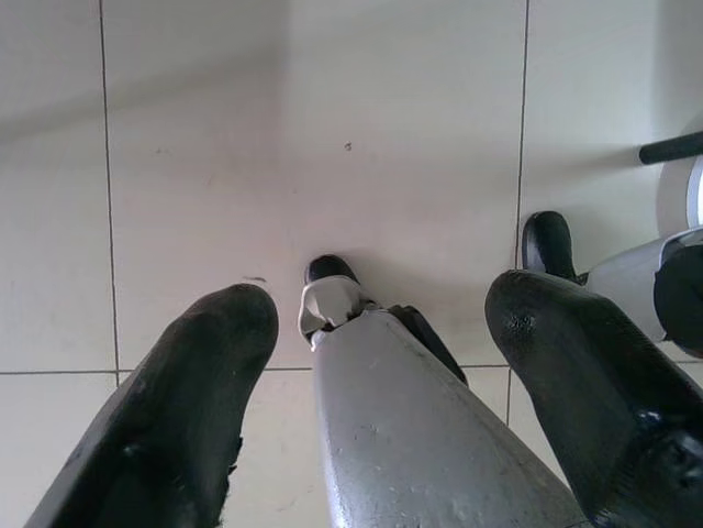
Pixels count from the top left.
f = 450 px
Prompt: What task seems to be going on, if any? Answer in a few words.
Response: No clear task; gripper above floor

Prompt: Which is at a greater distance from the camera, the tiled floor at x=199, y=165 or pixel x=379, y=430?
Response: The tiled floor at x=199, y=165.

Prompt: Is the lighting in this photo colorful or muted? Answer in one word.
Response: Muted

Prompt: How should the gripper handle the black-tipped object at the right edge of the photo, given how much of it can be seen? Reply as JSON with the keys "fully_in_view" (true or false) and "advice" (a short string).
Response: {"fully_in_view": false, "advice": "Move the camera to see all of it before trying to grip it"}

